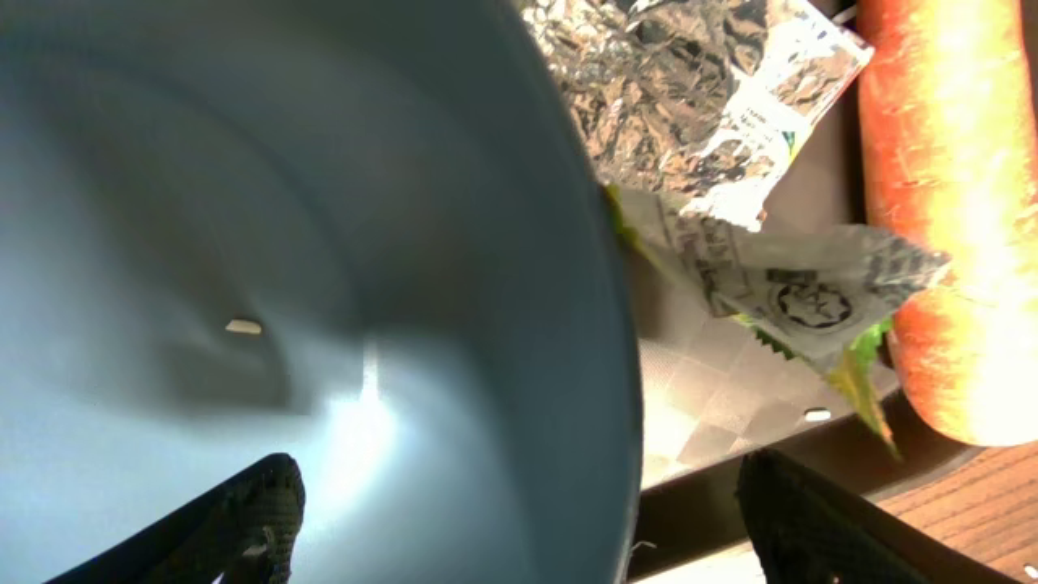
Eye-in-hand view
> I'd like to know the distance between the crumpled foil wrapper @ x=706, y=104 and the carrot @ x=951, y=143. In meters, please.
Just about 0.041 metres.
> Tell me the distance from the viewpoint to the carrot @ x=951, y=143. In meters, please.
Estimated at 0.089 metres.
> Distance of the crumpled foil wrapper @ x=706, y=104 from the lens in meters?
Maybe 0.095 metres.
